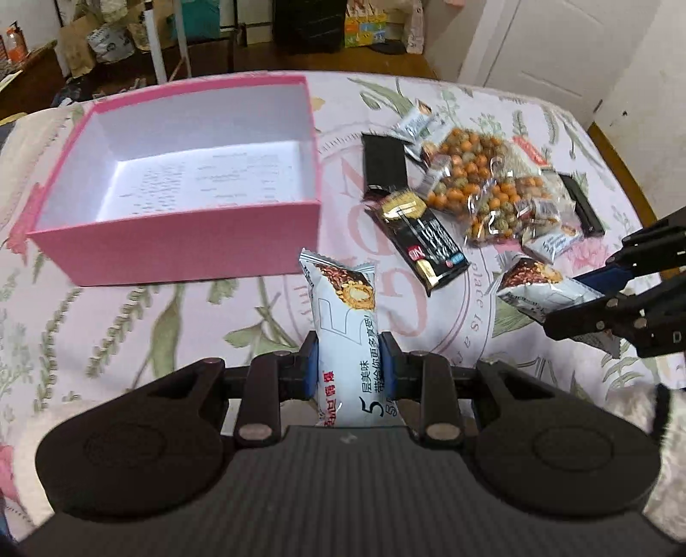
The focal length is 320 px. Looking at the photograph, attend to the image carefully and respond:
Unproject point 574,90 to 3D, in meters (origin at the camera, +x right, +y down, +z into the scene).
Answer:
(1.220, -0.948, 1.203)

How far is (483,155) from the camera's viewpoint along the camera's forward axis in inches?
14.34

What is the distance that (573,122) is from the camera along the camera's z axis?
0.581 metres

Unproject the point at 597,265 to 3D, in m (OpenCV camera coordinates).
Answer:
(0.366, -0.001, 0.365)

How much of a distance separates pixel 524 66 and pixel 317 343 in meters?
1.646

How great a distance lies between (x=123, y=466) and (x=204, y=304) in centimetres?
26.7

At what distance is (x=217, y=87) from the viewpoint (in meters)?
0.308

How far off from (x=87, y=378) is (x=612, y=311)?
1.371 ft

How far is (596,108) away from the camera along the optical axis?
1278mm

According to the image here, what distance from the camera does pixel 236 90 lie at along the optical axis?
0.317 metres

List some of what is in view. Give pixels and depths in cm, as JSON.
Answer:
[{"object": "black-and-gold bar", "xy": [422, 240], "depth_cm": 32.9}, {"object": "pink box", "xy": [172, 253], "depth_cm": 24.9}, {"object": "floral bedspread", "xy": [129, 326], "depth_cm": 26.1}, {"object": "plain black packet", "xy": [384, 165], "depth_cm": 39.0}, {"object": "white wafer packet", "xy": [347, 339], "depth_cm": 13.2}]

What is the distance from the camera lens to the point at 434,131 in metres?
0.417

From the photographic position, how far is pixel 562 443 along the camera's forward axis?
46mm

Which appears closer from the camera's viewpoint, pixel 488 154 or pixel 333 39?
pixel 488 154

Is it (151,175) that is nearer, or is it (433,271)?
(433,271)

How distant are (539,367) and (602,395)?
113 millimetres

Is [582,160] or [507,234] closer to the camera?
[507,234]

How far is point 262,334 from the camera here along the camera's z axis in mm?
281
